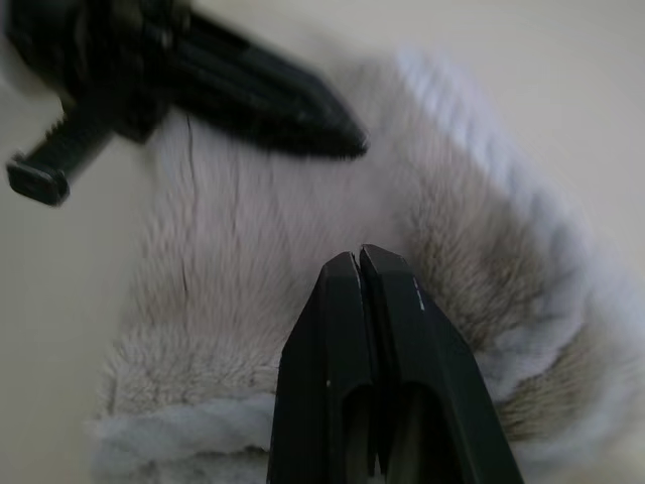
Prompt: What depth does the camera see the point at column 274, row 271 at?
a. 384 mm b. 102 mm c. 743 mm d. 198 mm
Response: b. 102 mm

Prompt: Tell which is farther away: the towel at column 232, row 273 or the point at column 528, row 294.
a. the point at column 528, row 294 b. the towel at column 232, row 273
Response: b. the towel at column 232, row 273

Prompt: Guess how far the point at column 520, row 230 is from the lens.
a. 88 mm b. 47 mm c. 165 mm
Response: a. 88 mm

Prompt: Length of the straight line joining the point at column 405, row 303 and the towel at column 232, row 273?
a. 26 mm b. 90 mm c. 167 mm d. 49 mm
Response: d. 49 mm

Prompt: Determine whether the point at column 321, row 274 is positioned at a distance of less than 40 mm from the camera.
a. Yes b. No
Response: b. No

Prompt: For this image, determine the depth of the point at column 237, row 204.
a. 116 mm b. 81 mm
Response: a. 116 mm

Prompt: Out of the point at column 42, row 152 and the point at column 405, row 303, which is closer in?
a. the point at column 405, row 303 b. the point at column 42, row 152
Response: a. the point at column 405, row 303

